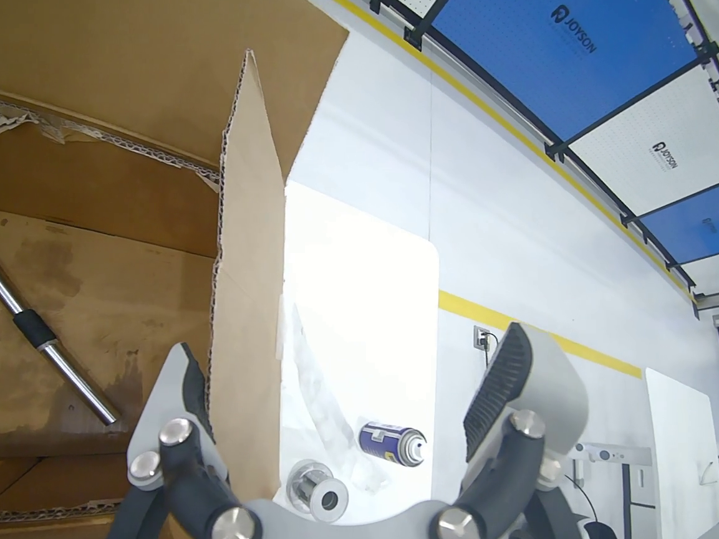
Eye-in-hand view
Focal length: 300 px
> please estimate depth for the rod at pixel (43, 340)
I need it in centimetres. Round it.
Estimated at 26 centimetres.
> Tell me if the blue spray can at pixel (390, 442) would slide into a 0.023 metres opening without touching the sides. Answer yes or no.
no
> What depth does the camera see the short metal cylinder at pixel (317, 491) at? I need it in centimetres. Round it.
The short metal cylinder at pixel (317, 491) sits about 32 centimetres away.
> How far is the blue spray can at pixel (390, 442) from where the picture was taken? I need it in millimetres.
That's 354 millimetres.
